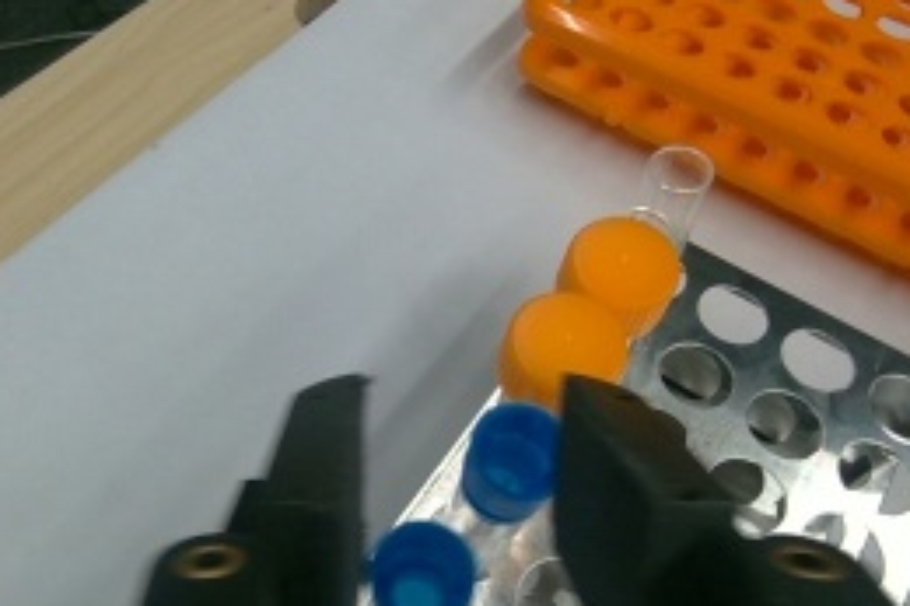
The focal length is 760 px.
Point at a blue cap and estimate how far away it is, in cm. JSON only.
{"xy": [509, 481], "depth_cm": 9.7}
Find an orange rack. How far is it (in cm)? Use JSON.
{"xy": [883, 103], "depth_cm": 28.6}
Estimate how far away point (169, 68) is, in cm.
37.8
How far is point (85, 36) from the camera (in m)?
1.381
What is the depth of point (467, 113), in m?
0.341
